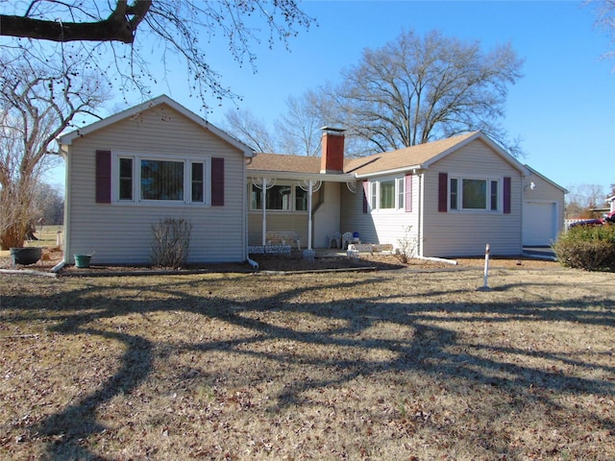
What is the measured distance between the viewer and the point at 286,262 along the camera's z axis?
12008mm

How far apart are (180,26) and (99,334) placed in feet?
18.9

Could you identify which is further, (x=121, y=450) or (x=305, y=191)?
(x=305, y=191)

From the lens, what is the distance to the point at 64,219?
34.8ft

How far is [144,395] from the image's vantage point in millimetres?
4016

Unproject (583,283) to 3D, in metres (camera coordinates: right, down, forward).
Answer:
(5.51, 1.06, 9.13)

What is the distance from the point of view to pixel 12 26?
6.24 m

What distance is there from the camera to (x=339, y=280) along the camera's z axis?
29.7 ft

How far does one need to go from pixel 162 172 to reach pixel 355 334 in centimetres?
757

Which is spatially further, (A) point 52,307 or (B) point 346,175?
(B) point 346,175

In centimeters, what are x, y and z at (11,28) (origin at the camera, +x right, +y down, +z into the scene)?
(-403, -275, 623)

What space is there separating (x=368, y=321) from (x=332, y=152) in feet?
39.6

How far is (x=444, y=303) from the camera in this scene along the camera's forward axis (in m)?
7.14

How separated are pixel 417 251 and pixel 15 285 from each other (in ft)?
33.9

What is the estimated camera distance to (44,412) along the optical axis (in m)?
3.73

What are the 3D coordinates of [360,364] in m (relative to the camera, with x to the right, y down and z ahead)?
(0.55, 1.37, 4.70)

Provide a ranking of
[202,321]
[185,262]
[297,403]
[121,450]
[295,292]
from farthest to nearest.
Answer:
[185,262]
[295,292]
[202,321]
[297,403]
[121,450]

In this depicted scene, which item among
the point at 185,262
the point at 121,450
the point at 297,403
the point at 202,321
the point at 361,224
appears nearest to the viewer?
the point at 121,450

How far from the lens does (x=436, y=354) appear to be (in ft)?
16.3

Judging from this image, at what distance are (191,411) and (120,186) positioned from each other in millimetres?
8452

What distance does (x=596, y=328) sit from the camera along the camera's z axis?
19.6 ft

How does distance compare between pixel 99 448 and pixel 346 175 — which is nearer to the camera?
pixel 99 448

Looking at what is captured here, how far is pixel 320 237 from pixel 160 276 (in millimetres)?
8353
